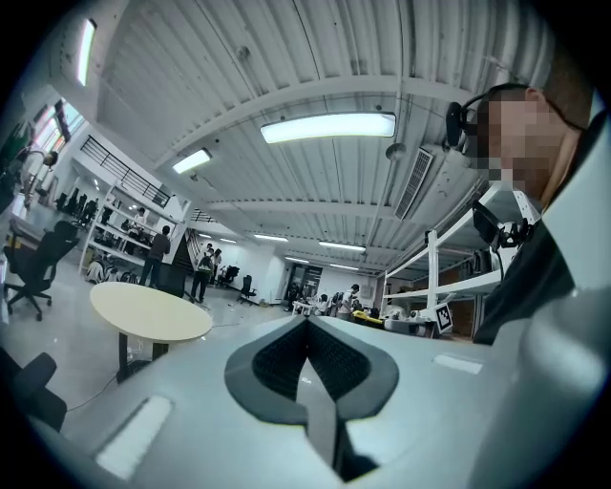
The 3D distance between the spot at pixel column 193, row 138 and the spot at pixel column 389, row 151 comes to 8.2 feet.
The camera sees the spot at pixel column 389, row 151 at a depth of 3.4 feet.
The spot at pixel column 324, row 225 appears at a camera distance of 12.3 feet.
